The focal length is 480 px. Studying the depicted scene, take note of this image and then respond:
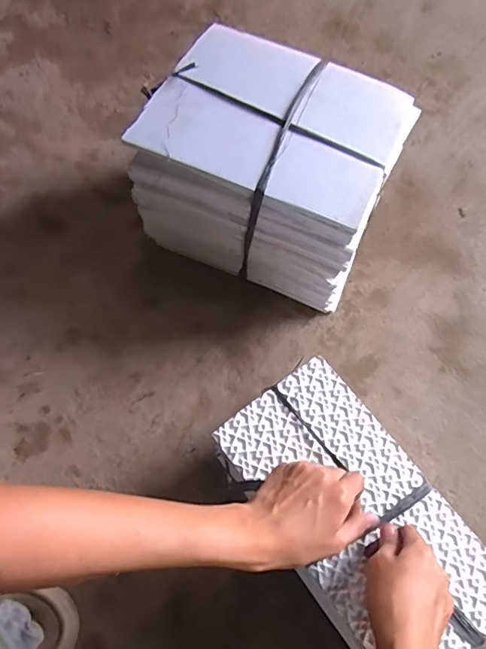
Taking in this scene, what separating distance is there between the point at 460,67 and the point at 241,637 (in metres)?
0.995

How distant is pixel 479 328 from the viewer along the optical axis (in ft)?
2.188

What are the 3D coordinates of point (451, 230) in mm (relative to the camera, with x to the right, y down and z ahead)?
(320, -145, 742)

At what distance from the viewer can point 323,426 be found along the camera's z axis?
0.462 meters

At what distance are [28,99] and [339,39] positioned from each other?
582 mm

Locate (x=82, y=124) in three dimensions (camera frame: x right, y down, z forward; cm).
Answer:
(-26.8, -33.3, 80.5)

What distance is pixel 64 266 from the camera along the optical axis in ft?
2.209

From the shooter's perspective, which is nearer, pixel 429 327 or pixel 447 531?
pixel 447 531

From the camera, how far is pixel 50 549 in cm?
26.5

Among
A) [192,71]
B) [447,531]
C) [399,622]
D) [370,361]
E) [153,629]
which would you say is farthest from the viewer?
[370,361]

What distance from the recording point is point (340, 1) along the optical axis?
976mm

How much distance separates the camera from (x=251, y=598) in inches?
20.67

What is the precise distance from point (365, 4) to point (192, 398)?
875mm

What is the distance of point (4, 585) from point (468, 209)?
30.21 inches

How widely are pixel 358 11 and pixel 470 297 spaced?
25.51 inches

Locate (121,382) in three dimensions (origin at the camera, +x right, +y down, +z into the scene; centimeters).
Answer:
(-15.5, 7.4, 61.4)

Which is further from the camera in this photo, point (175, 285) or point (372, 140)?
point (175, 285)

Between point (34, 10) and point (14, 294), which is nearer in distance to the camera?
point (14, 294)

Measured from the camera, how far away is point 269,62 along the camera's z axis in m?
0.571

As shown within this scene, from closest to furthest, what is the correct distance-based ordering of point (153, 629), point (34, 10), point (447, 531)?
point (447, 531), point (153, 629), point (34, 10)

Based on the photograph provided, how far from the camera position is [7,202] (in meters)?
0.714

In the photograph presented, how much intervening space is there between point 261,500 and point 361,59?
2.779ft

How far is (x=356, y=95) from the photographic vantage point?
56.8 centimetres
